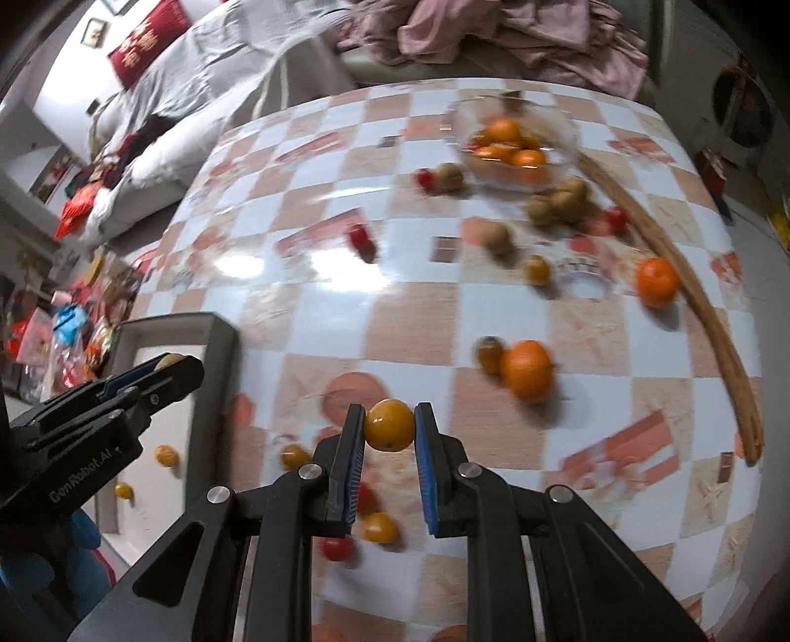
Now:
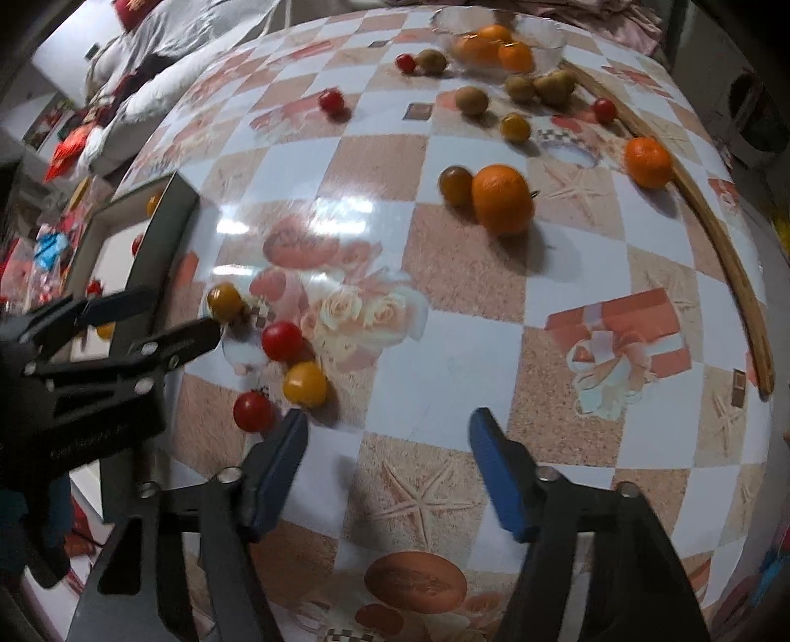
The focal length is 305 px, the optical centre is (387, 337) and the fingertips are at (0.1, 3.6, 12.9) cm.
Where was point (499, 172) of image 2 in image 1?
[529, 353]
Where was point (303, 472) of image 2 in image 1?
[374, 580]
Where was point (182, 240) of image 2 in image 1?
[231, 379]
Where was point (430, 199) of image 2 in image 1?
[465, 362]
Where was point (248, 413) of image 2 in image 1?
[332, 549]
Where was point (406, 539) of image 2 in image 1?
[459, 617]
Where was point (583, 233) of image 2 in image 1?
[595, 377]
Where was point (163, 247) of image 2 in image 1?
[214, 388]
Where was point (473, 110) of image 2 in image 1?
[497, 251]
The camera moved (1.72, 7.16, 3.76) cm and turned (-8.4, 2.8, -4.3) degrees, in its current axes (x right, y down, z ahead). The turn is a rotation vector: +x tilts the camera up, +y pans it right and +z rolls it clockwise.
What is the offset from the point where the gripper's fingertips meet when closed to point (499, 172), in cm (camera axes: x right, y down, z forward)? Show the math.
In image 1: (529, 353)
Lens distortion: too large to triangulate
Estimated depth ≈ 12.2 cm
Right of the camera ≈ 5.3 cm
Down from the camera ≈ -7.8 cm
From the fingertips = (right, down, depth) − fingertips = (5.3, -7.8, 12.2) − (0.1, 3.6, 12.9) = (5.2, -11.4, -0.7) cm
Would the fingertips close on that exact spot? no
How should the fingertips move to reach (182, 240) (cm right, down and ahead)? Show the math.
In image 1: (231, 379)
Lens distortion: too large to triangulate
Estimated depth ≈ 20.1 cm
Right of the camera ≈ -17.0 cm
Down from the camera ≈ -8.0 cm
From the fingertips = (right, down, depth) − fingertips = (-17.0, -8.0, 20.1) − (0.1, 3.6, 12.9) = (-17.1, -11.6, 7.2) cm
Would the fingertips close on that exact spot? no
